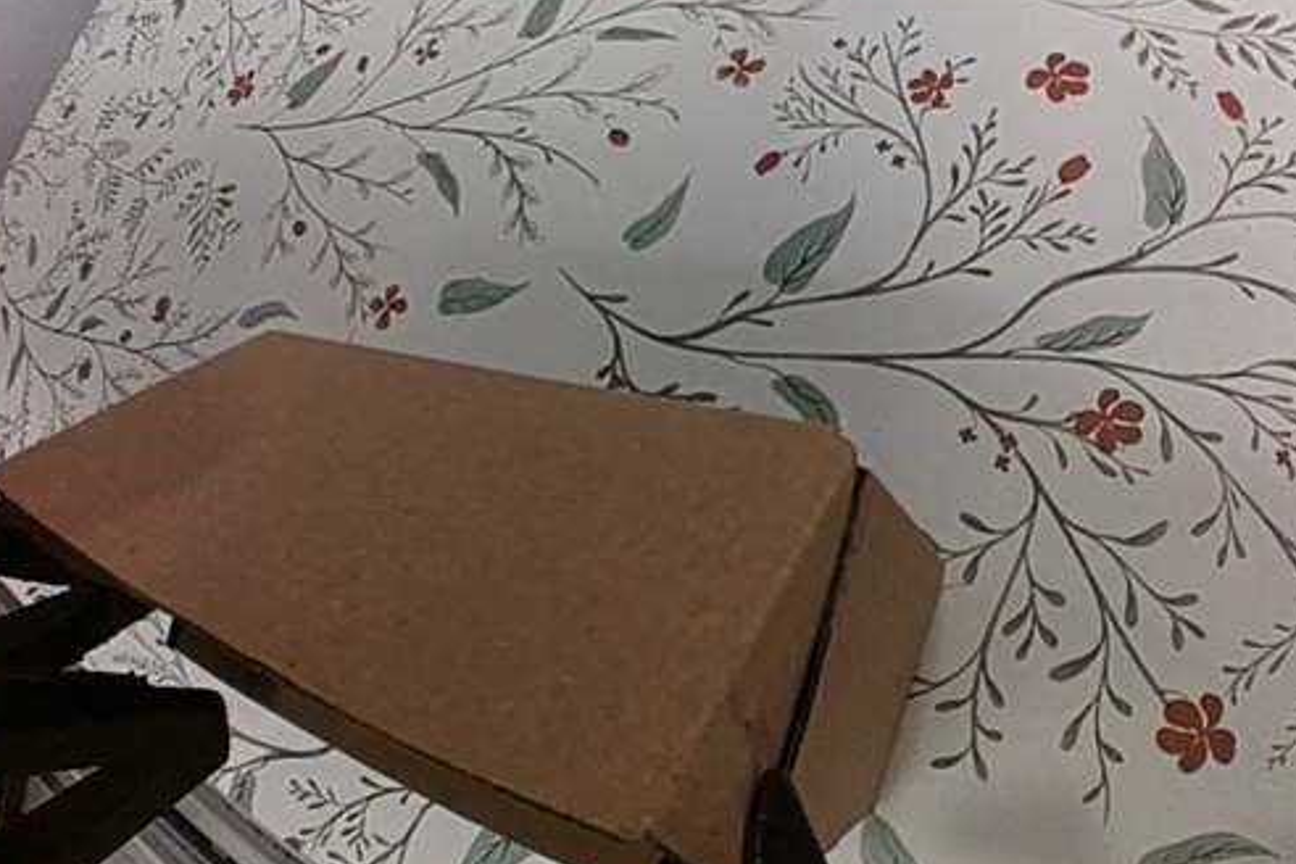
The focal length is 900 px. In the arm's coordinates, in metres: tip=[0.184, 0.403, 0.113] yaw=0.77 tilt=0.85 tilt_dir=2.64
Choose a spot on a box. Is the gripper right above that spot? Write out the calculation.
Box: at (541, 596)
Where the gripper would land: (738, 805)
Offset right in the picture ≈ -0.013 m
Offset up in the picture ≈ 0.024 m
Picture right, in the arm's axes = (cos(yaw), sin(yaw)) = (cos(0.77), sin(0.77)) = (0.718, 0.696)
Picture up, in the arm's axes = (-sin(yaw), cos(yaw)) = (-0.696, 0.718)
Move = offset right * picture right + offset up * picture up = -0.013 * (0.718, 0.696) + 0.024 * (-0.696, 0.718) = (-0.026, 0.008) m
Goal = tip + move = (0.184, 0.403) + (-0.026, 0.008) = (0.158, 0.411) m
Length of the move = sqrt((-0.026)^2 + 0.008^2) = 0.027 m
Lined up (within 0.02 m)? 0.027 >= 0.02, so no
